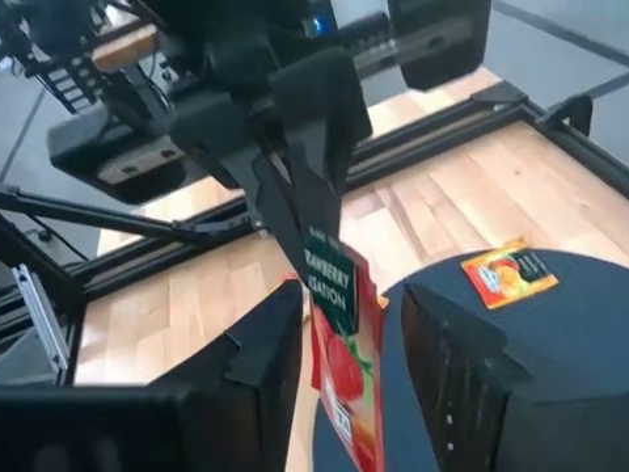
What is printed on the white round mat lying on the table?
The round surface on the table is dark, not white, and no print can be seen on it.
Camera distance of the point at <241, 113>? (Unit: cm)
approximately 16.1 centimetres
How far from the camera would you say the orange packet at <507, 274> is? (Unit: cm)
approximately 45.6 centimetres
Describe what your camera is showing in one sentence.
A black robotic gripper holds up a red and green strawberry packet over a wooden table, with a dark round surface and another colourful packet lying on it.
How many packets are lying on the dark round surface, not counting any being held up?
One packet is lying on the dark round surface.
